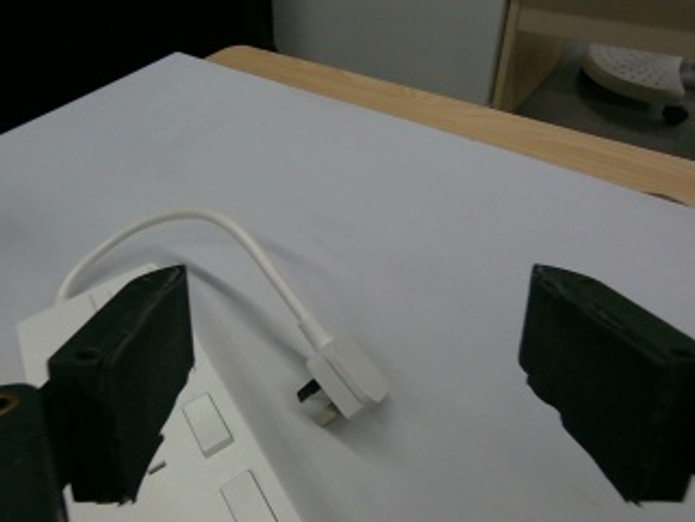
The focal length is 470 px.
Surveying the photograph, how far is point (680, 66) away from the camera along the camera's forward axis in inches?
65.47

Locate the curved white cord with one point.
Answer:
(185, 216)

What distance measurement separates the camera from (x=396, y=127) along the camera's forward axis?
43.2 centimetres

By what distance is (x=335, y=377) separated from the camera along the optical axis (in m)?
0.214

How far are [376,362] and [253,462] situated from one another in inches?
3.49

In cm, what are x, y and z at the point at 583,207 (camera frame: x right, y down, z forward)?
(16.6, -3.8, 34.4)

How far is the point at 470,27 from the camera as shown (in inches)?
53.68

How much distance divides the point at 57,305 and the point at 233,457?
14.7 cm

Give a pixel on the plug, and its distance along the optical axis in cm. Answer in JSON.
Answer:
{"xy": [342, 381], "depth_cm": 21.3}

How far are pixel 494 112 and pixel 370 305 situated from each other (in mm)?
298

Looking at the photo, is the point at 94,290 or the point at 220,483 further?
the point at 94,290

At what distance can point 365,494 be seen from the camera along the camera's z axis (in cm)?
21.0

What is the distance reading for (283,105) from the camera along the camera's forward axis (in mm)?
470

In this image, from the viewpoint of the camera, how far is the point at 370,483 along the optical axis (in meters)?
0.214

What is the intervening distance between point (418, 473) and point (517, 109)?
65.09 inches

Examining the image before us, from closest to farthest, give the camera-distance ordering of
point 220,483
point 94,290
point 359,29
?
point 220,483 → point 94,290 → point 359,29

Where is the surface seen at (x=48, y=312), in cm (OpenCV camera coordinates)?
(-17.1, 2.9, 25.8)

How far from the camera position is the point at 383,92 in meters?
0.523

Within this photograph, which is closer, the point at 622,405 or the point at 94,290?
the point at 622,405
